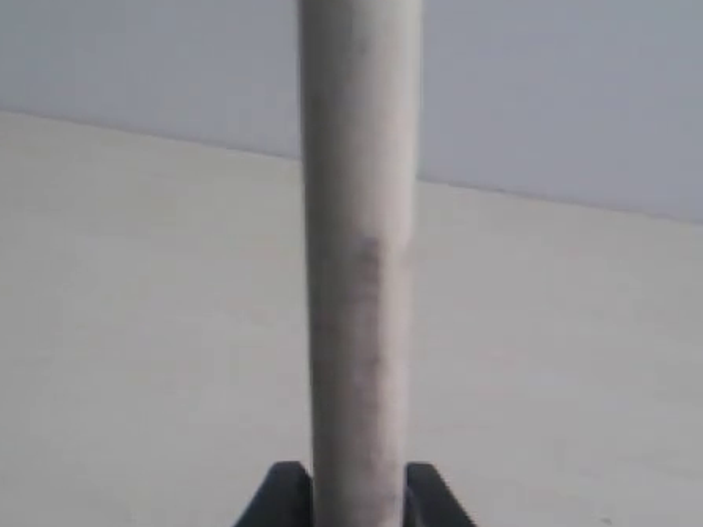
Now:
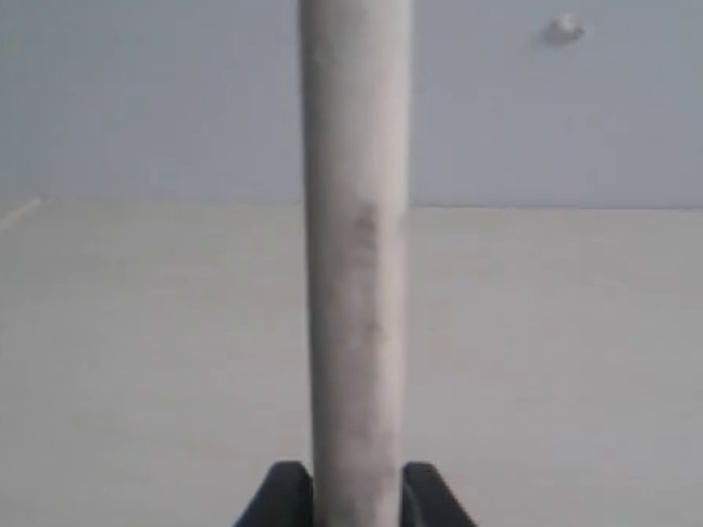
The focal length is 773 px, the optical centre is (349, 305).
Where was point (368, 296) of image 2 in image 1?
moved
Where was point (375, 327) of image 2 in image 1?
moved
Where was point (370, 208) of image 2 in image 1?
moved
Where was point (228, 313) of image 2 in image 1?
out of view
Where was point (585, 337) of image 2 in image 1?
[116, 287]
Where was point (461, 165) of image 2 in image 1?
[35, 65]
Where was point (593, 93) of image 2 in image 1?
[172, 9]
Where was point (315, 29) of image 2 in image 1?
moved
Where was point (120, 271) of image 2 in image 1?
out of view
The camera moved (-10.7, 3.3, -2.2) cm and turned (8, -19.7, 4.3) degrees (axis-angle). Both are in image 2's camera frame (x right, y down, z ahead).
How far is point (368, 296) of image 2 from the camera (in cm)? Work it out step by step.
Same point in image 1: it moved, so can't triangulate
Depth ≈ 7.8 cm
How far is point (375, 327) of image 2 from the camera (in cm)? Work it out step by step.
Same point in image 1: it moved, so can't triangulate
Depth ≈ 8.0 cm
